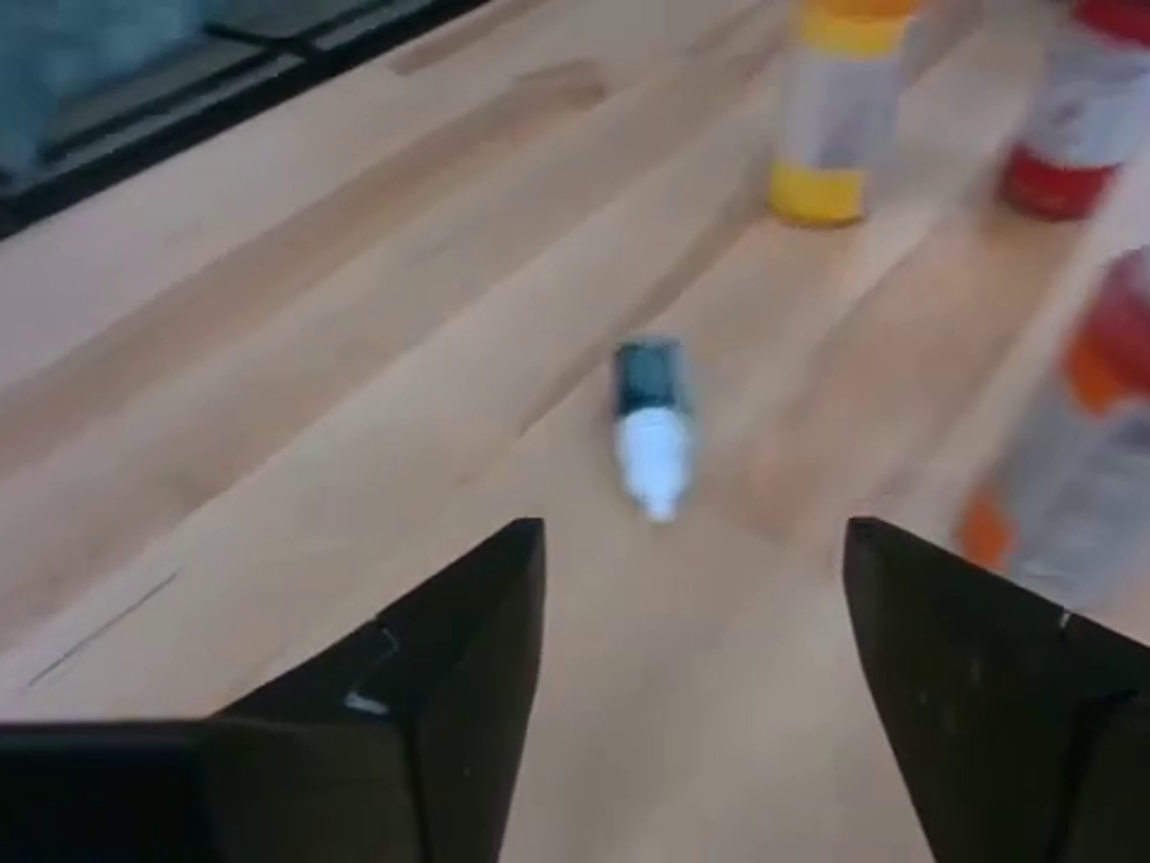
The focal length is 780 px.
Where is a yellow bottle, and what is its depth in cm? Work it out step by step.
Location: (842, 97)
Edge pixels: (787, 99), (893, 119)
Apparent size = sqrt((893 - 787)^2 + (119 - 99)^2) = 108 px
Physical size: about 3.2 cm
Depth = focal length * physical size / apparent size = 780 * 3.2 / 108 = 23.1 cm
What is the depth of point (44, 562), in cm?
17.9
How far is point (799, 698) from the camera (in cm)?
16.1
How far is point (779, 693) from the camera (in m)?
0.161
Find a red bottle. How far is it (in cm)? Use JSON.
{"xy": [1124, 37], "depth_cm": 21.4}
